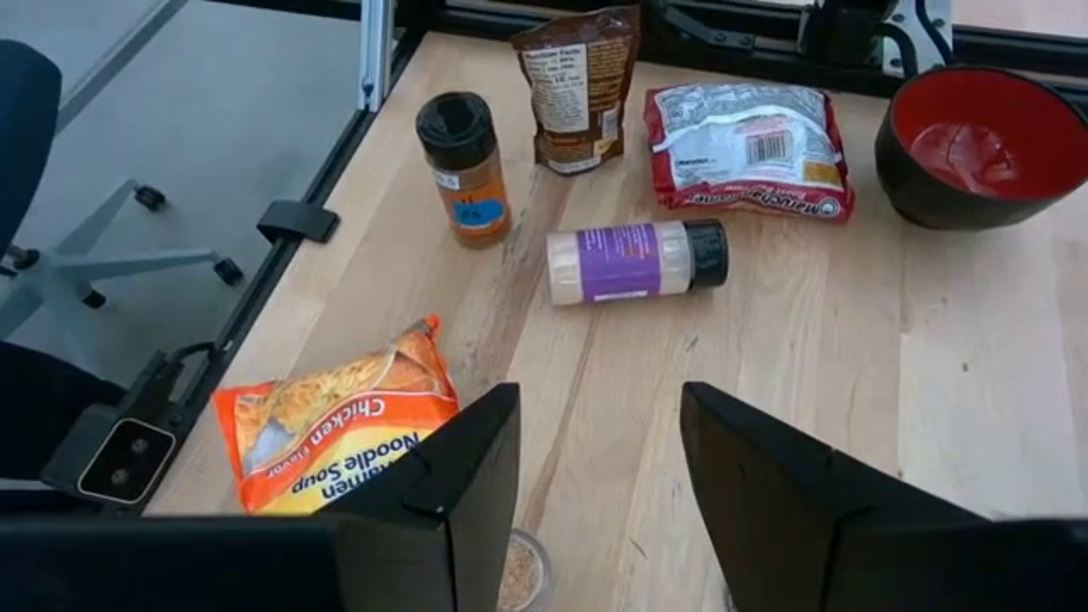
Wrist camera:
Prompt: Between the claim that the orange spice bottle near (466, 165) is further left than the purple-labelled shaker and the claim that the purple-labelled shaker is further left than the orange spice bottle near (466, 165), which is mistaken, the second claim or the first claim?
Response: The second claim.

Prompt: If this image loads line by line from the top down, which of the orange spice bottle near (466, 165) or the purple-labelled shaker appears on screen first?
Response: The orange spice bottle.

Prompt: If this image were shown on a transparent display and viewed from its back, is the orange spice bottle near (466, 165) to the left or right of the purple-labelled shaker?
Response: Right.

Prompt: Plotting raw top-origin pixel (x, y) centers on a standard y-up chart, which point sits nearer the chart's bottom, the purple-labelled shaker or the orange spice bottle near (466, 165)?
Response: The orange spice bottle.

